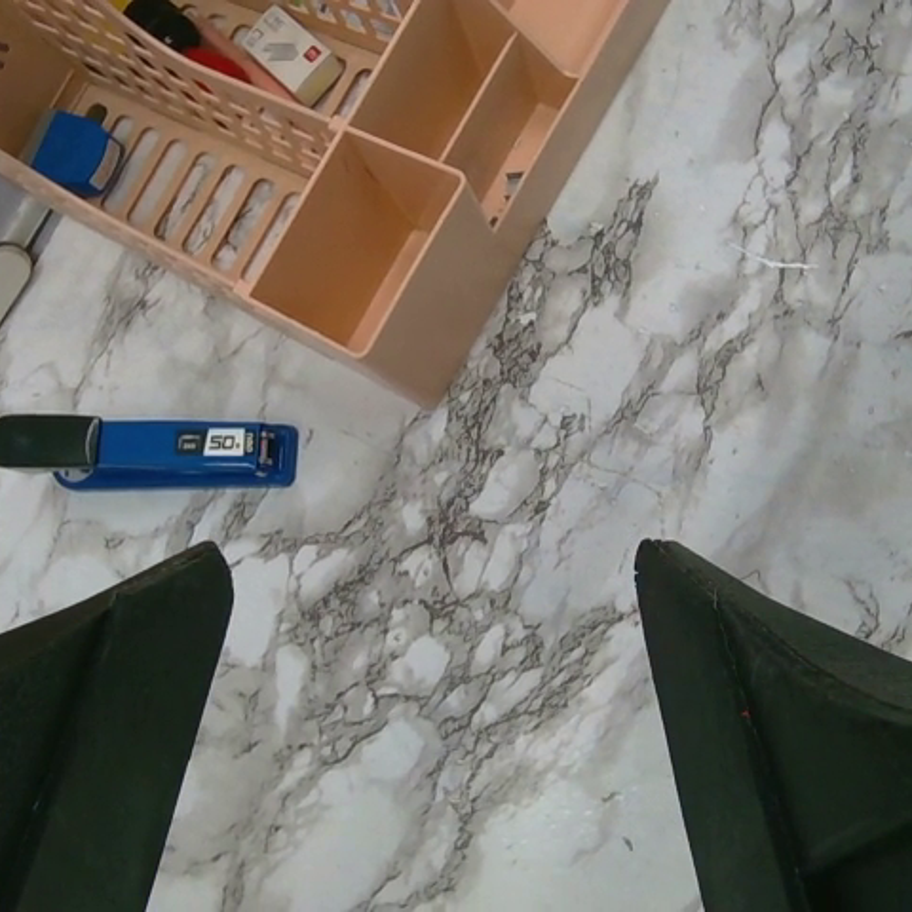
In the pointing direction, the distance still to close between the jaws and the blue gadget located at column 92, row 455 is 155 millimetres.
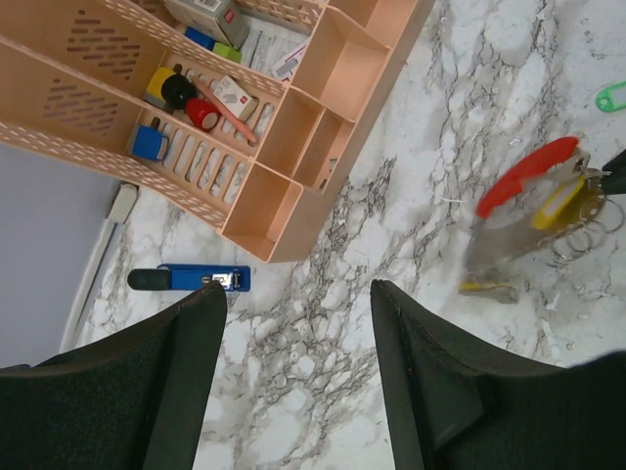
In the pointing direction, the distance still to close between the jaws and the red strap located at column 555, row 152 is 150 millimetres.
